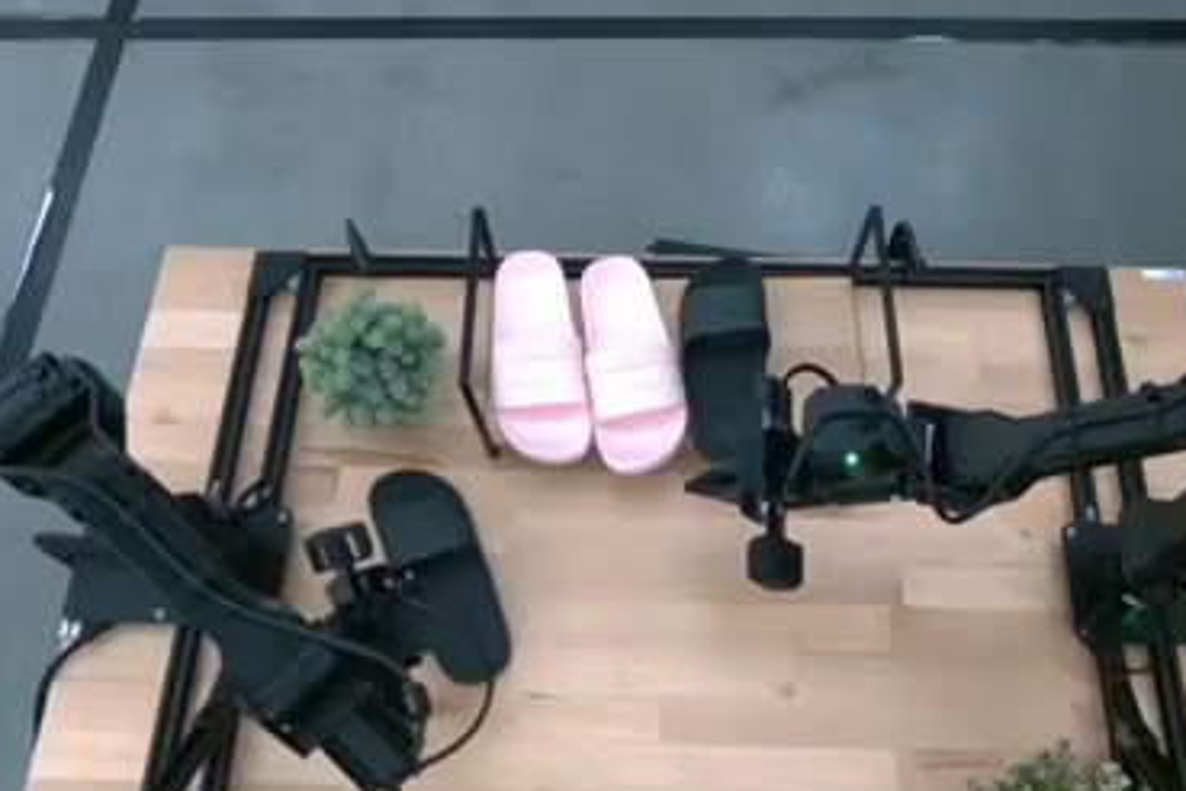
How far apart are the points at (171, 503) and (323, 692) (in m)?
0.252
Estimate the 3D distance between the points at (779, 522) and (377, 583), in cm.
35.1
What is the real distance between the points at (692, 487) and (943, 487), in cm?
23.7
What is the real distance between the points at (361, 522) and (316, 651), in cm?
17.7
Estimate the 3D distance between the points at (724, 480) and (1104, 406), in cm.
33.2
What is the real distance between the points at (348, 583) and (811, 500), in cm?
39.8
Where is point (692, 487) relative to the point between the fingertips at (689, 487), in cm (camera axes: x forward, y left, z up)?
-1.0, -0.3, 0.0
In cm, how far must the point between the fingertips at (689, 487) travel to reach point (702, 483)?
1.6
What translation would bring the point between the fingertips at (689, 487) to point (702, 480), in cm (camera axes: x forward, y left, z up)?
-1.5, -1.1, 0.7
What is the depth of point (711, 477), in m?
0.928
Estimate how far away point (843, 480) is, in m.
0.852
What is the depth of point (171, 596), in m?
0.670
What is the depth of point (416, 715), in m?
0.869
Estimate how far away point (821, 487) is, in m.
0.854
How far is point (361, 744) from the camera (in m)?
0.745
